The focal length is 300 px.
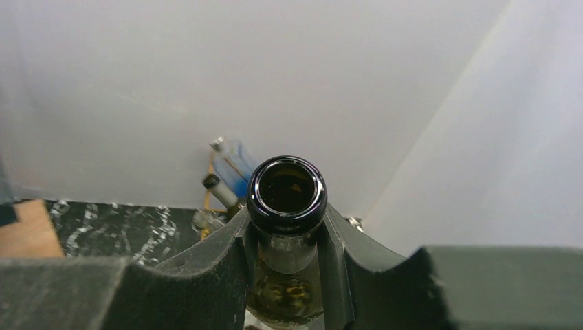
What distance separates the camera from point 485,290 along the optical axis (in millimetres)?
31

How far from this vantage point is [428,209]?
0.639 metres

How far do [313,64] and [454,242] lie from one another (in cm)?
43.2

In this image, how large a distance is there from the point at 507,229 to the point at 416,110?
30.4 cm

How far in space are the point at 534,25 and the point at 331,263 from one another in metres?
0.591

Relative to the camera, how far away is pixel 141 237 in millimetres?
655

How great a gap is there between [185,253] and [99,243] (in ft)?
2.182

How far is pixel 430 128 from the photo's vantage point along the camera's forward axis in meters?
0.674

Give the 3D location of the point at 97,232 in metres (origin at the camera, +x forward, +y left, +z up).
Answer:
(0.635, 0.419, -0.138)

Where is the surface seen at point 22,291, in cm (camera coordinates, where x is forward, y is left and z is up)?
(3.1, 2.9, -1.3)

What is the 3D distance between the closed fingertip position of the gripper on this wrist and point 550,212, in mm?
450

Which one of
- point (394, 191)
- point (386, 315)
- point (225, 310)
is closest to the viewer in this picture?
point (386, 315)

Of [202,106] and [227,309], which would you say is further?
[202,106]

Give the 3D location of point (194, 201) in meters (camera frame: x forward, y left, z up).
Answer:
(0.751, 0.245, -0.083)

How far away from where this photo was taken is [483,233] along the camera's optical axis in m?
0.505

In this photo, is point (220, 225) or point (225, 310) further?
point (220, 225)

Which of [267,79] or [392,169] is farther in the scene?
[392,169]

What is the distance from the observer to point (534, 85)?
456 mm

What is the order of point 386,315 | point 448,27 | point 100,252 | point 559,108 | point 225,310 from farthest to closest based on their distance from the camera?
1. point 100,252
2. point 448,27
3. point 559,108
4. point 225,310
5. point 386,315

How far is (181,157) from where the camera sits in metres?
0.663

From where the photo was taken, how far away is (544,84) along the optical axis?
44.3 centimetres

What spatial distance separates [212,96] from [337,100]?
10.11 inches

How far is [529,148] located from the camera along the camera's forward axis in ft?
1.473

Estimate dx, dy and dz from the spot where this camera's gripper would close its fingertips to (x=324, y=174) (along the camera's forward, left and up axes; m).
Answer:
(0.620, -0.086, 0.003)

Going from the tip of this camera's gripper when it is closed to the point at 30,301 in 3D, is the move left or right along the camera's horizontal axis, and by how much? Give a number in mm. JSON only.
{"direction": "left", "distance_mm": 25}

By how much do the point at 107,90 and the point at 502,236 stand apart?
2.370 feet

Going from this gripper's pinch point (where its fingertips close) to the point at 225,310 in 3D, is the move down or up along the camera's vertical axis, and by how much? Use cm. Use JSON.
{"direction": "down", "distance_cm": 2.1}
